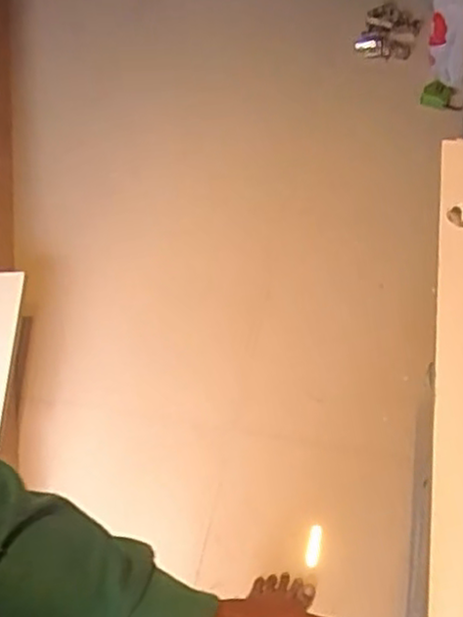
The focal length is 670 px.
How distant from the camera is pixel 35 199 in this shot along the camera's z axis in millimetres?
2106

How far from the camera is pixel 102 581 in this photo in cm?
34.8

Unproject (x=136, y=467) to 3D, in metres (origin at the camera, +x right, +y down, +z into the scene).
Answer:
(-0.206, 0.368, 1.544)

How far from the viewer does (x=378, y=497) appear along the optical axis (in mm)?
1315

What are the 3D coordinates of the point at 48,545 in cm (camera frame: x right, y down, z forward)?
(-9.2, 12.3, 35.1)

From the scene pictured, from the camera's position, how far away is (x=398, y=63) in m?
1.96

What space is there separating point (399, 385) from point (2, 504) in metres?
1.16

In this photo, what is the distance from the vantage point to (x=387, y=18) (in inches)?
77.99

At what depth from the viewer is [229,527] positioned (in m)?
1.46

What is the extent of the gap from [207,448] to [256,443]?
11.8 cm

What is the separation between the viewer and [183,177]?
2.06m

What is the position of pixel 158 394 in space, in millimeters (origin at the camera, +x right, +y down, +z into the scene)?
(-160, 208, 1598)

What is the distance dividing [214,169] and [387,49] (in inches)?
23.46

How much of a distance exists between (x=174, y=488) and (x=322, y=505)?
345 millimetres

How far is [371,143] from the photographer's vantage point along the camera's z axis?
74.11 inches

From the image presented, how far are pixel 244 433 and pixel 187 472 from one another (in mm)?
160

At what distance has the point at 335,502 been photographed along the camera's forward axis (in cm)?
137.4
